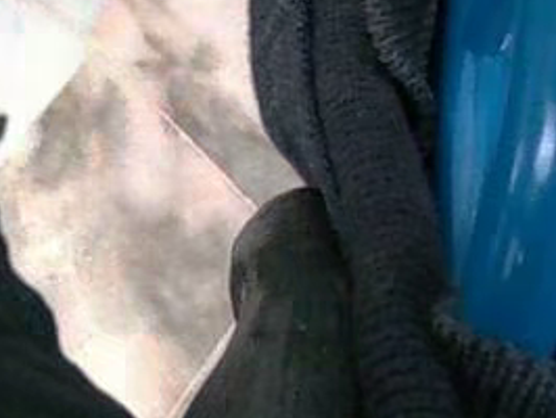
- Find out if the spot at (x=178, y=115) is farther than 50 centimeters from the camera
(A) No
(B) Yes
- B
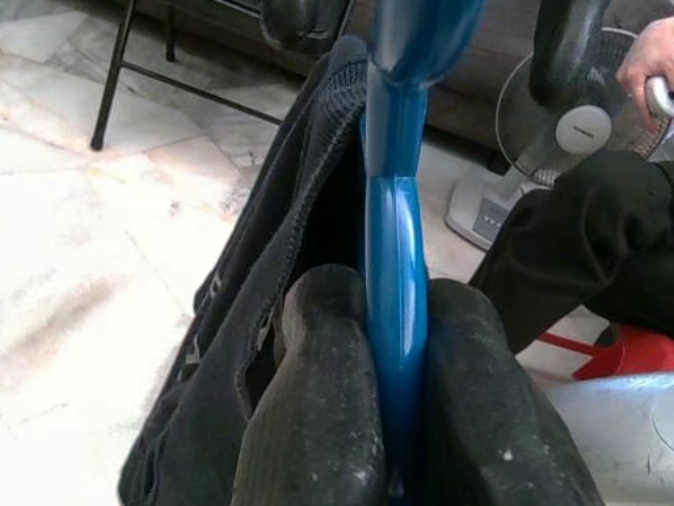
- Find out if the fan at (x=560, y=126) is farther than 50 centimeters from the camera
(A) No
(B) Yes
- B
